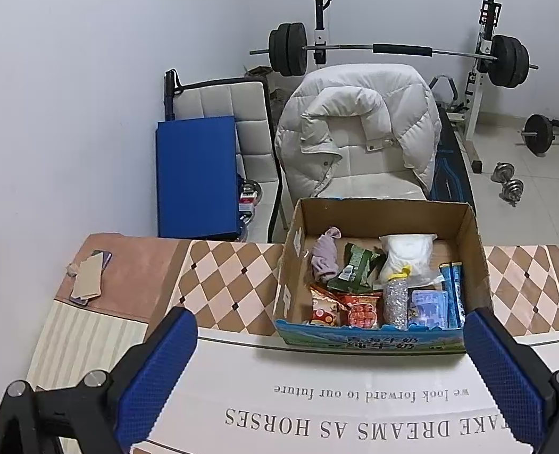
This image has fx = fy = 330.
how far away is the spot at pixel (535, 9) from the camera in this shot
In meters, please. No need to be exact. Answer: 1.22 meters
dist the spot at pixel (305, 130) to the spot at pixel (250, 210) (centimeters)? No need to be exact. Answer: 33 centimeters
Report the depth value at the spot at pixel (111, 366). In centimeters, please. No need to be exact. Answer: 55 centimeters
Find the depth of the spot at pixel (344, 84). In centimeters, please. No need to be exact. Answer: 98 centimeters
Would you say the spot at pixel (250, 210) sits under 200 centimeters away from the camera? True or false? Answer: true
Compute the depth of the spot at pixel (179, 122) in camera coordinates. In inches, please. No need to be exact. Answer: 43 inches
